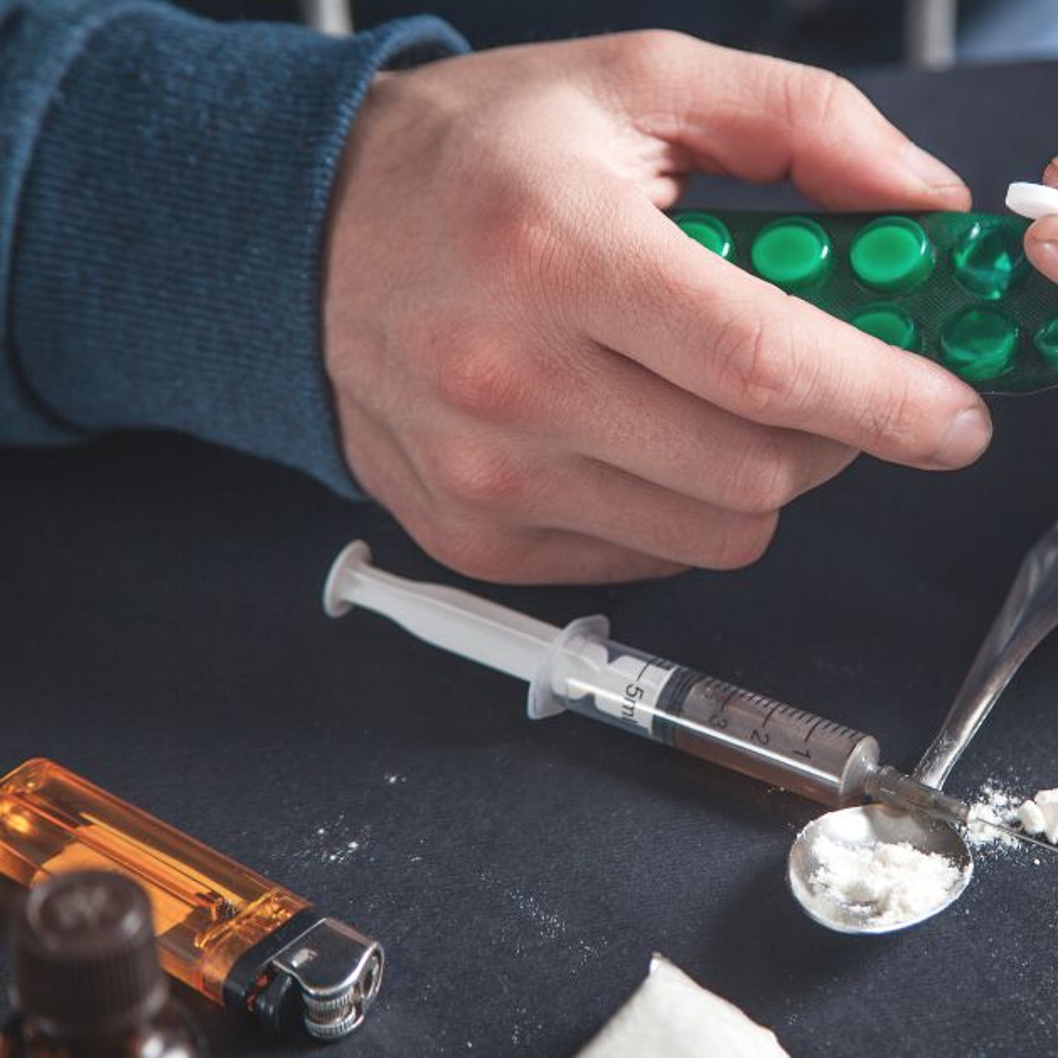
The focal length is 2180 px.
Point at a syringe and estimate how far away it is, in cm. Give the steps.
Pixel: (624, 686)
Opposite edges: (332, 573), (907, 779)
Size in pixels = sqrt((907 - 332)^2 + (779 - 573)^2) = 611 px
True size: about 10.5 cm
Distance from the camera = focal length * true size / size in pixels = 2180 * 10.5 / 611 = 37.5 cm
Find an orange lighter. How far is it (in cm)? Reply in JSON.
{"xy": [186, 900], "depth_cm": 33.6}
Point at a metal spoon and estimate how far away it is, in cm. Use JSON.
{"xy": [981, 688], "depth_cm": 38.4}
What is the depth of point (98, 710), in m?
0.379
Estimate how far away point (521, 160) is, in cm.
37.3
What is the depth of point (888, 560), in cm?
41.4
